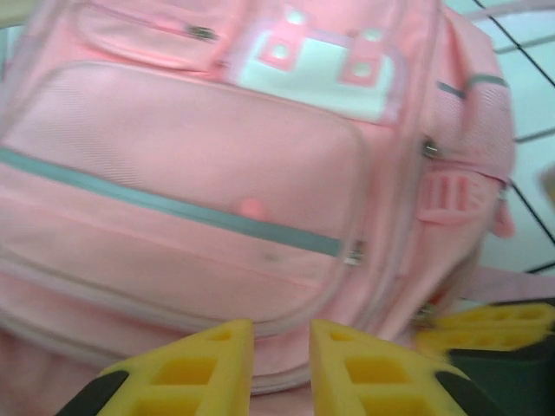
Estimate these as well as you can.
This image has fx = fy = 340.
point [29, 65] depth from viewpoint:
23.6 cm.
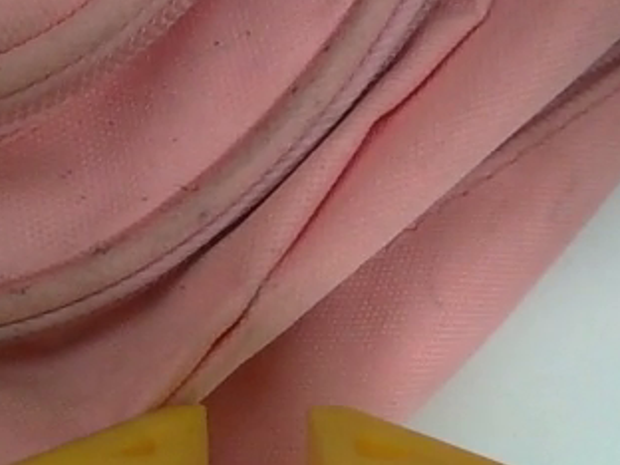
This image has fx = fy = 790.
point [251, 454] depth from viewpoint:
11.5 cm.
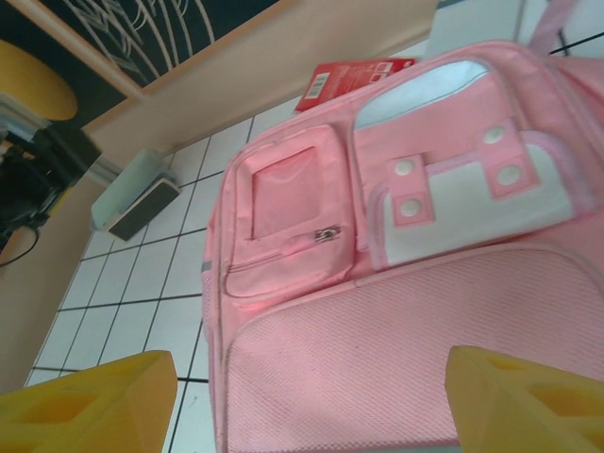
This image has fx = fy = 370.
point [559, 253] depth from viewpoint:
19.0 cm.
